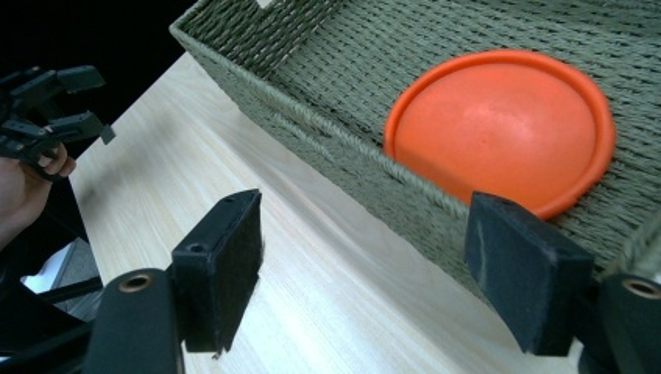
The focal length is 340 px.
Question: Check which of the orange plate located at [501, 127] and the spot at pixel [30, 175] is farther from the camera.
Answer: The spot at pixel [30, 175]

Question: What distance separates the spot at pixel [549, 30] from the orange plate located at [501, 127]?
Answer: 11.6 centimeters

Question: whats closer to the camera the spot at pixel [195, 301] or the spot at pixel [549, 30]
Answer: The spot at pixel [195, 301]

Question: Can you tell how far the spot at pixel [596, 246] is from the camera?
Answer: 20.2 centimeters

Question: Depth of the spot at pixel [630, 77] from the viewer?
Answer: 23.9 centimeters

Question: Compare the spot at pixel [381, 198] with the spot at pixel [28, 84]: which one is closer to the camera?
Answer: The spot at pixel [381, 198]

